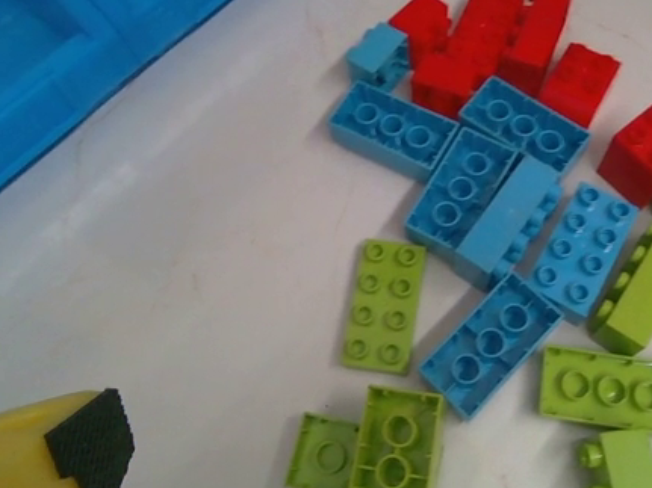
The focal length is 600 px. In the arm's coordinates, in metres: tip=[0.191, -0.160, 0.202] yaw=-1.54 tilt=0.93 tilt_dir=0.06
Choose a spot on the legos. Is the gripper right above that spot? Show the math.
Legos: at (506, 207)
Going straight down, the gripper lands at: (437, 470)
Error right in the picture ≈ 0.037 m
Error up in the picture ≈ 0.114 m
Picture right, in the arm's axes = (cos(yaw), sin(yaw)) = (cos(-1.54), sin(-1.54)) = (0.031, -1.000)
Picture up, in the arm's axes = (-sin(yaw), cos(yaw)) = (1.000, 0.031)
Move = error right × picture right + error up × picture up = 0.037 × (0.031, -1.000) + 0.114 × (1.000, 0.031) = (0.115, -0.033) m
Target = tip + move = (0.191, -0.160) + (0.115, -0.033) = (0.306, -0.193) m
Distance to move = √(0.115² + (-0.033)²) = 0.120 m
Lined up (within 0.02 m)? 0.120 ≥ 0.02, so no
